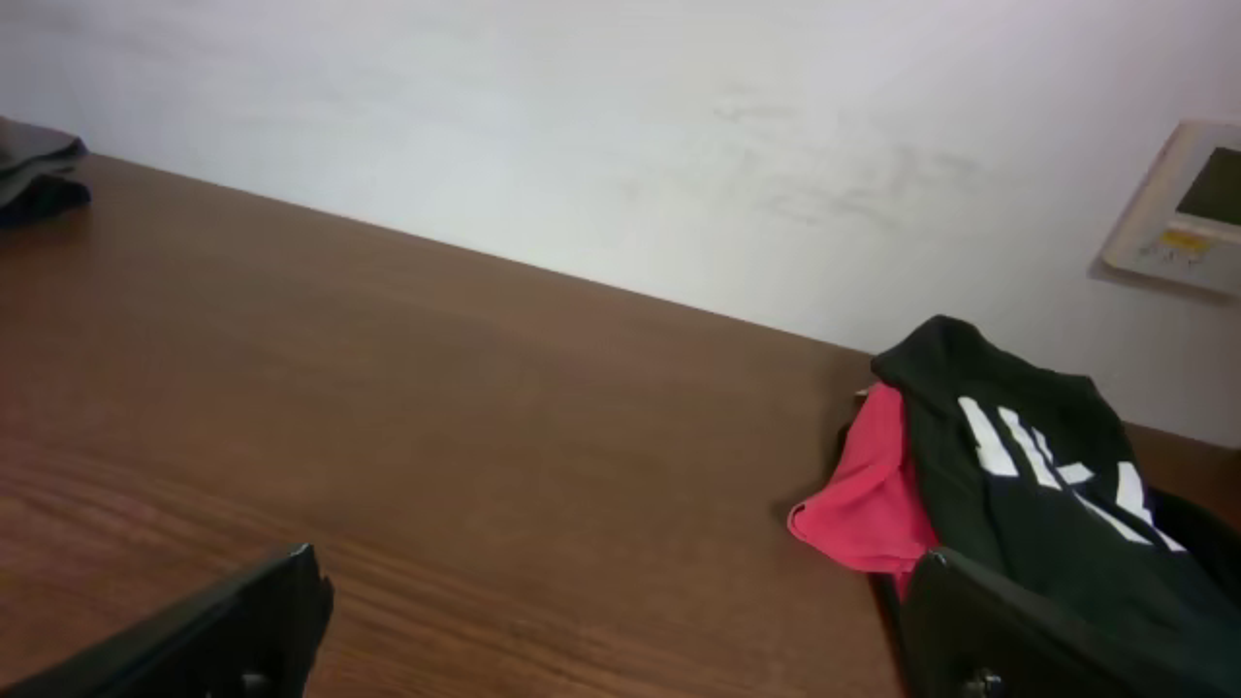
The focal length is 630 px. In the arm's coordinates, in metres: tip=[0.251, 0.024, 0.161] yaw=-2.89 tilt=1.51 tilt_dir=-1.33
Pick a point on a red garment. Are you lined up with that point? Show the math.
Red garment: at (865, 499)
Spot straight below the gripper: below the picture
Offset right in the picture ≈ 0.185 m
Offset up in the picture ≈ 0.229 m
Picture right, in the arm's axes = (cos(yaw), sin(yaw)) = (cos(-2.89), sin(-2.89)) = (-0.969, -0.249)
Picture up, in the arm's axes = (-sin(yaw), cos(yaw)) = (0.249, -0.969)
Move = offset right × picture right + offset up × picture up = 0.185 × (-0.969, -0.249) + 0.229 × (0.249, -0.969) = (-0.122, -0.268) m
Target = tip + move = (0.251, 0.024) + (-0.122, -0.268) = (0.129, -0.244) m
Distance to move = √((-0.122)² + (-0.268)²) = 0.294 m
Lined up (within 0.02 m)? 0.294 ≥ 0.02, so no
